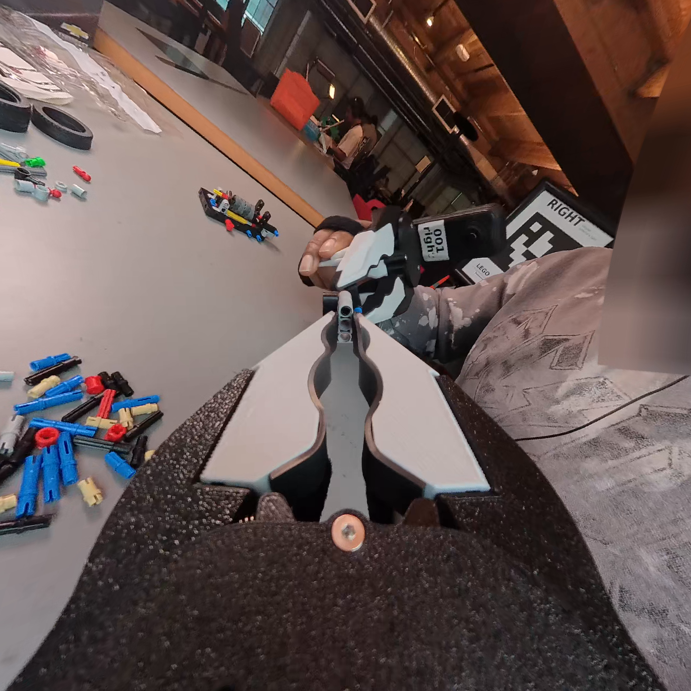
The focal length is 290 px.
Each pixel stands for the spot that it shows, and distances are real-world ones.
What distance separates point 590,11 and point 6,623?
191.60 inches

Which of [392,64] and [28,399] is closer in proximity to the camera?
[28,399]

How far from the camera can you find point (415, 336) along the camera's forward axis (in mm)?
485

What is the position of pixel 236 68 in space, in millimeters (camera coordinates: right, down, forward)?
(-1035, -2633, 2757)

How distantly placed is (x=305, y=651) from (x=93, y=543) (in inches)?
5.35

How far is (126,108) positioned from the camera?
1.328ft

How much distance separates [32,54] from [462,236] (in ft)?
1.66

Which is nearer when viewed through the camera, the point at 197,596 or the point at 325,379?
the point at 197,596

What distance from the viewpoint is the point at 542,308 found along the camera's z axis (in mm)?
329

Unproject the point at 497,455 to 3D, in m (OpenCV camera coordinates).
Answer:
(0.037, 0.026, 0.070)

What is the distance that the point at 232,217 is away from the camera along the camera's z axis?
404mm

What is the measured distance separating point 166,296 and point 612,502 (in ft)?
1.21

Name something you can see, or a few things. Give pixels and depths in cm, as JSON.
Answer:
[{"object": "orange box", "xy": [295, 99], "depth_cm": 227.9}, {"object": "small partly built model", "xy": [237, 213], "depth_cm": 41.0}, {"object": "plain grey table", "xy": [149, 284], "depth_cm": 23.6}]

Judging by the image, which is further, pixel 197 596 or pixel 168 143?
pixel 168 143

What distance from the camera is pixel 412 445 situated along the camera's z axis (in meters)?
0.07

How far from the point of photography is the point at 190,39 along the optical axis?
324.3 centimetres

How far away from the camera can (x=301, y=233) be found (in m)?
0.59

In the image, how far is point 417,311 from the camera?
0.47 m
